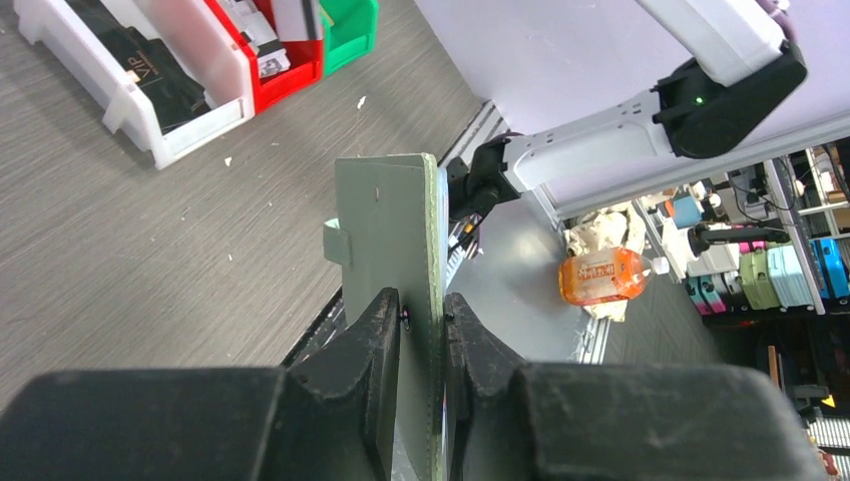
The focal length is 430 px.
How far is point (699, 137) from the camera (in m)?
0.444
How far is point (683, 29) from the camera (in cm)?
37.7
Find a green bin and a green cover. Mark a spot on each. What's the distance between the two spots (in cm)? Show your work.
Green bin: at (344, 35), depth ≈ 62.0 cm
Green cover: at (757, 286), depth ≈ 409.6 cm
Difference in the image plane ≈ 337.1 cm
Depth difference = 409.6 - 62.0 = 347.6 cm
Straight-line distance = √(difference in the image plane² + depth difference²) = √(337.1² + 347.6²) = 484.2 cm
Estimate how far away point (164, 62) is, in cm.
41.7
